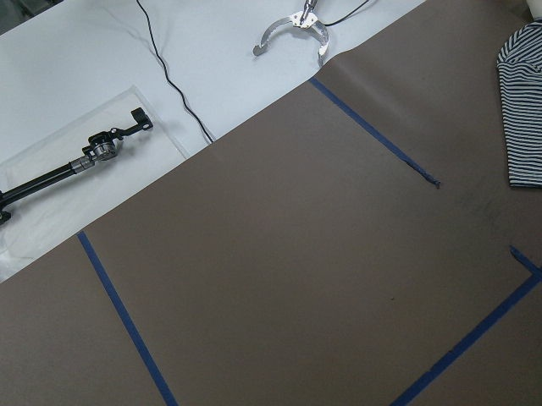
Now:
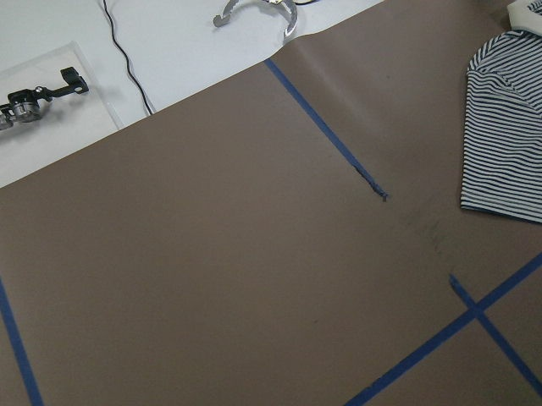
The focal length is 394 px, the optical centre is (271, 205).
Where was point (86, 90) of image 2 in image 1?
[151, 126]
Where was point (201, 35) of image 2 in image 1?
[243, 65]
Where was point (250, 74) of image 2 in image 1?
[299, 93]
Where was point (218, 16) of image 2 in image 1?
[257, 46]
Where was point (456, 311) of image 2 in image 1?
[522, 277]
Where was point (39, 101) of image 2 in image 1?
[114, 140]
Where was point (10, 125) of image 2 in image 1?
[92, 164]
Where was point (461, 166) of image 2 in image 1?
[505, 148]
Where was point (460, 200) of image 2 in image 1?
[508, 179]
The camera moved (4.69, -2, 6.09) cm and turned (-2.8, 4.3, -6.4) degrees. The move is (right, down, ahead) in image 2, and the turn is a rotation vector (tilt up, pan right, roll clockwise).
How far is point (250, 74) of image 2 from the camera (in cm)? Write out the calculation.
Match in image 1: (299, 93)
Lens distortion: small
Without the rotation = (299, 93) rotated by (2.8, -4.3, 6.4) degrees = (283, 75)
Parallax in x = 283 - 250 = 33 px
Pixels from centre = 283 - 271 = 12 px
Depth = (focal length × move right - pixels from centre × move ahead) / parallax = (394 × 4.69 - 12 × 6.09) / 33 = (1847.86 - 73.08) / 33 = 1774.78 / 33 = 53.8 cm
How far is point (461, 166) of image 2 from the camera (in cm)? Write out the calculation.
Match in image 1: (505, 148)
Lens distortion: small
Without the rotation = (505, 148) rotated by (2.8, -4.3, 6.4) degrees = (474, 155)
Parallax in x = 474 - 461 = 13 px
Pixels from centre = 474 - 271 = 203 px
Depth = (focal length × move right - pixels from centre × move ahead) / parallax = (394 × 4.69 - 203 × 6.09) / 13 = (1847.86 - 1236.27) / 13 = 611.59 / 13 = 47.0 cm
